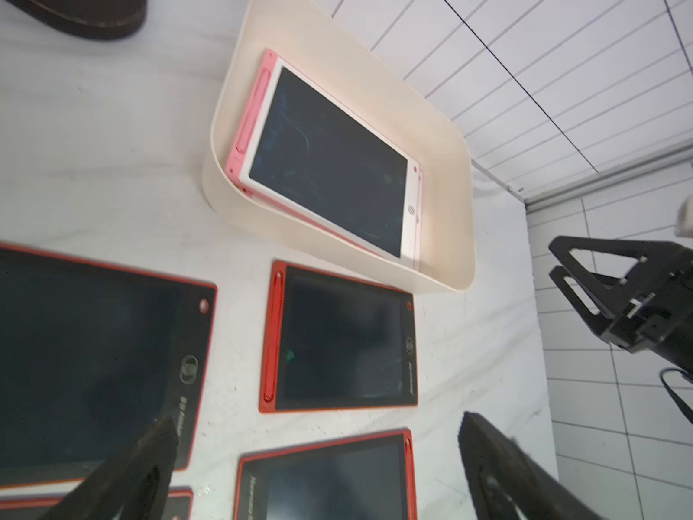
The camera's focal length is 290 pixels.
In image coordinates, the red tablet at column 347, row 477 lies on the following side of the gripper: right.
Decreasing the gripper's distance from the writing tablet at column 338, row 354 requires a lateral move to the right.
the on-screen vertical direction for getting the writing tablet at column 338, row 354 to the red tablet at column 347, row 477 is down
